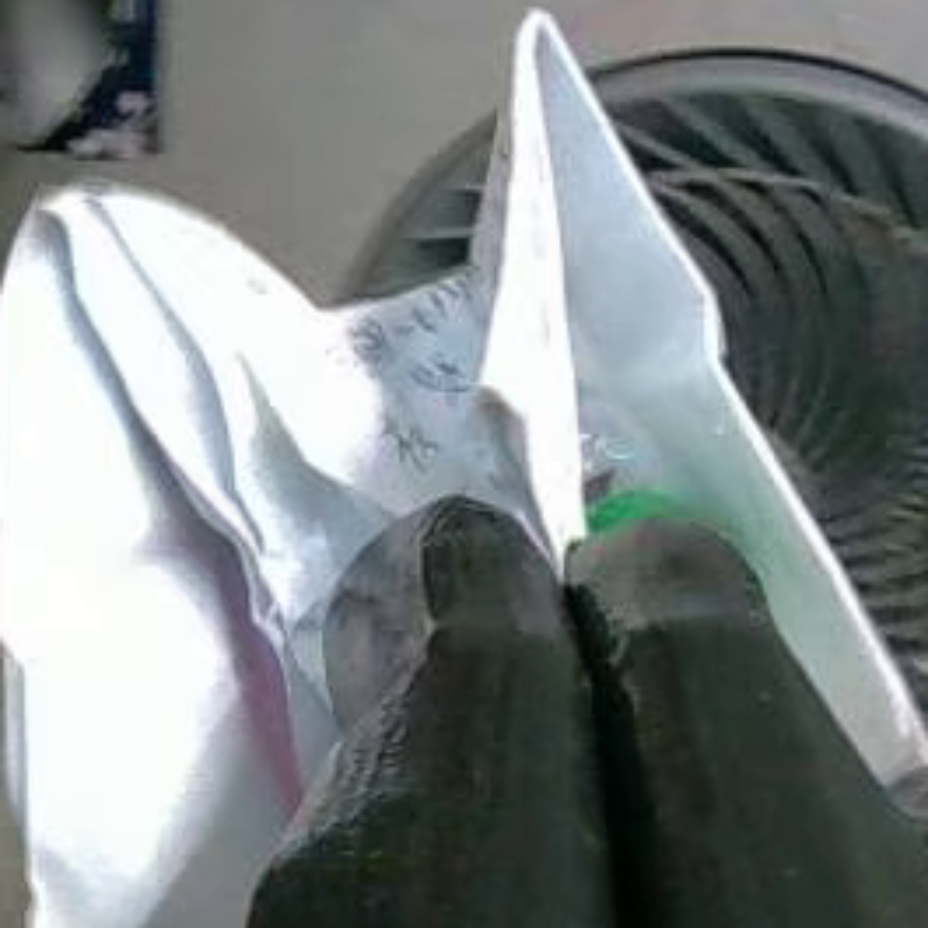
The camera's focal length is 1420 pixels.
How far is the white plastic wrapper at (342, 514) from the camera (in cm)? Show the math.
Real size ≈ 6.6 cm
Edges: (0, 610), (742, 402)
Size in the image = √((742 − 0)² + (610 − 402)²) = 771 px
Depth = focal length × real size / size in the image = 1420 × 6.6 / 771 = 12.2 cm
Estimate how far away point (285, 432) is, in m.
0.121
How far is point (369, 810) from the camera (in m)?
0.064
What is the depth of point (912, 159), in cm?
40.0
